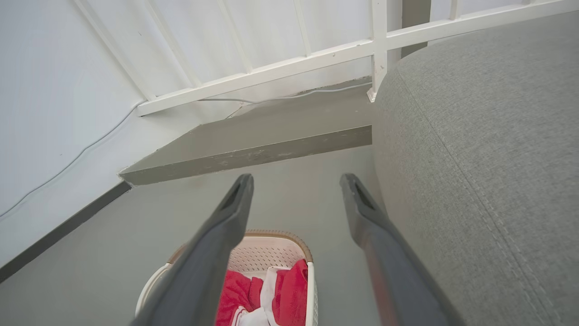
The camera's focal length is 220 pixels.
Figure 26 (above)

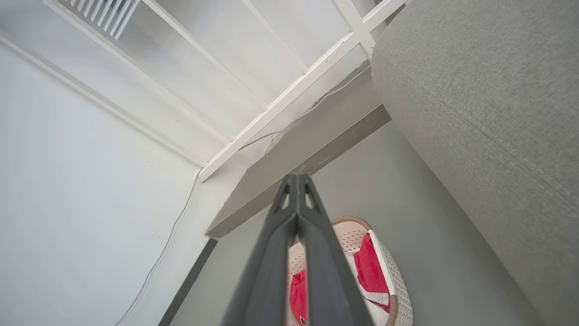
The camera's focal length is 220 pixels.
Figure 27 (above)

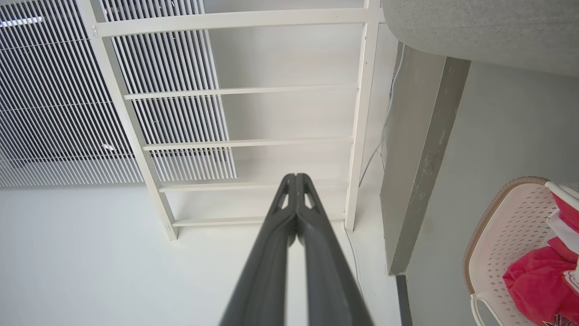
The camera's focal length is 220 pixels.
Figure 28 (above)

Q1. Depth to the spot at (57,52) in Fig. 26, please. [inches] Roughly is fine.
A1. Somewhere near 24 in.

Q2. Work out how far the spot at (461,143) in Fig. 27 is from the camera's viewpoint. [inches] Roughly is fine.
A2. It's 8 in away.

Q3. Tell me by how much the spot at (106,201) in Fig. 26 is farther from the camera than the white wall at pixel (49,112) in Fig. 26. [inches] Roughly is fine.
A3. Looks like 8 in.

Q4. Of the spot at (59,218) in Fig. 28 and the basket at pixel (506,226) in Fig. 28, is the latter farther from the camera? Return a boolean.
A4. False

